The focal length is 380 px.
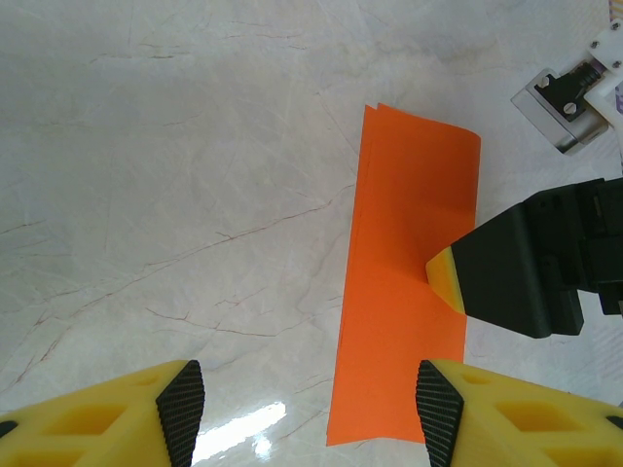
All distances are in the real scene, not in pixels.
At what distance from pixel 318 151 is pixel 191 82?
0.072 m

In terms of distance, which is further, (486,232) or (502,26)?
(502,26)

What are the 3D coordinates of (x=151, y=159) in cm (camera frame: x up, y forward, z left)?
(3.0, 15.2, 6.2)

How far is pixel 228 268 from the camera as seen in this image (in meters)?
0.169

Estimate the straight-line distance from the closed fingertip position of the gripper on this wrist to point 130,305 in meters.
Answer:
0.086

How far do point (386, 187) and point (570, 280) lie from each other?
0.106 meters

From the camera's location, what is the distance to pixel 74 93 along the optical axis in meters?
0.137

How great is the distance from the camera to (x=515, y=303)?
0.559 ft

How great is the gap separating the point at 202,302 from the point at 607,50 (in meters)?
0.209

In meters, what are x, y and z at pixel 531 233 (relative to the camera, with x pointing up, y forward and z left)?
(0.001, 0.168, -0.100)

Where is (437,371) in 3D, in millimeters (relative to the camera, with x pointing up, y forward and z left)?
(-29, 80, -28)

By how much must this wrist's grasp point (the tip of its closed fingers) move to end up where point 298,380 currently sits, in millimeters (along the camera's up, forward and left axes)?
(-37, 96, 5)

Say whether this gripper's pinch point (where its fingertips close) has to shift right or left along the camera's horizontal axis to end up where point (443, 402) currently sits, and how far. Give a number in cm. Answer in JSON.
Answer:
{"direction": "right", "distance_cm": 2.7}

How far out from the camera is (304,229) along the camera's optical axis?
0.638 feet

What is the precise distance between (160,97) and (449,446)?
0.503 feet

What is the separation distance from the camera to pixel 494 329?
0.985 ft

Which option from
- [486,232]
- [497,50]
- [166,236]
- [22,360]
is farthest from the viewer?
[497,50]

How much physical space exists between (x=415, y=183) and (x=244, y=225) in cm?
12.5

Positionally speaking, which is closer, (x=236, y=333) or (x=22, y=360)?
(x=22, y=360)

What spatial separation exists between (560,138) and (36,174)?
23.1 cm

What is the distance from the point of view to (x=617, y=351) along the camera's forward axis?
469 mm

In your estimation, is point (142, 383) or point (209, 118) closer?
point (142, 383)

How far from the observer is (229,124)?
17.2 cm

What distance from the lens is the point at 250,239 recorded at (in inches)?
6.93

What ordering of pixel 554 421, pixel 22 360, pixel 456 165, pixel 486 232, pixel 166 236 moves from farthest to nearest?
1. pixel 456 165
2. pixel 486 232
3. pixel 166 236
4. pixel 22 360
5. pixel 554 421

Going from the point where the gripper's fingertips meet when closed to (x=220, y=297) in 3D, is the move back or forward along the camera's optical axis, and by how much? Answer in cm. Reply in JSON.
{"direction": "forward", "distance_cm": 7.4}

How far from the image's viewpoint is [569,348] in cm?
38.5
